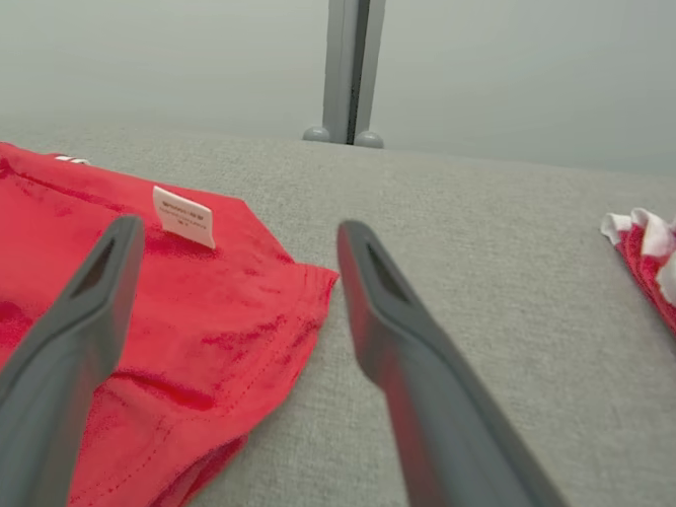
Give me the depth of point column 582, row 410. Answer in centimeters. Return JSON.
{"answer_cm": 20.8}
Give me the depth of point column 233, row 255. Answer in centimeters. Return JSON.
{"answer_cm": 20.6}
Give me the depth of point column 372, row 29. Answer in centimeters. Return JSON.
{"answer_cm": 59.3}
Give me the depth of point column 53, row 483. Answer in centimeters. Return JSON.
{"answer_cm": 6.1}
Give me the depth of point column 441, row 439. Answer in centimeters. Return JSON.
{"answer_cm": 6.9}
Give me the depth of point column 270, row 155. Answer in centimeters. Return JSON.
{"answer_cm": 36.6}
